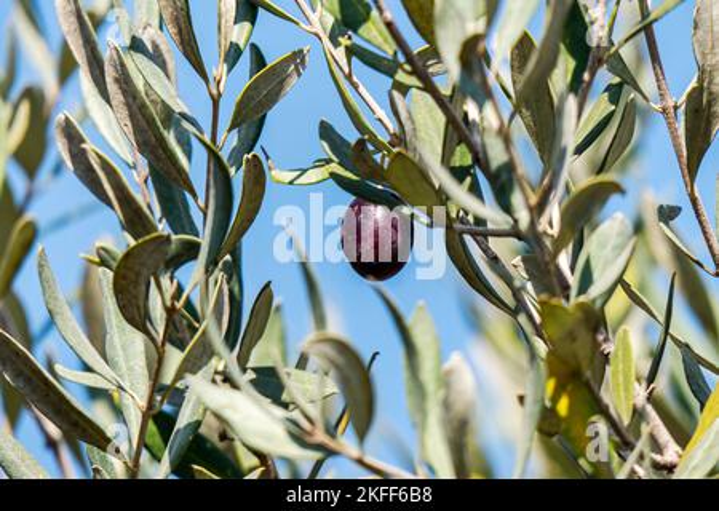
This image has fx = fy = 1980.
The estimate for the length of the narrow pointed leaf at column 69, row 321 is 3.6 centimetres.
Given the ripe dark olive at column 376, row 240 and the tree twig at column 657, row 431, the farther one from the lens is the ripe dark olive.
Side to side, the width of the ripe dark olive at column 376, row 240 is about 1.9 centimetres.
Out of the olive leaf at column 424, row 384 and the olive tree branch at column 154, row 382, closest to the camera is the olive leaf.
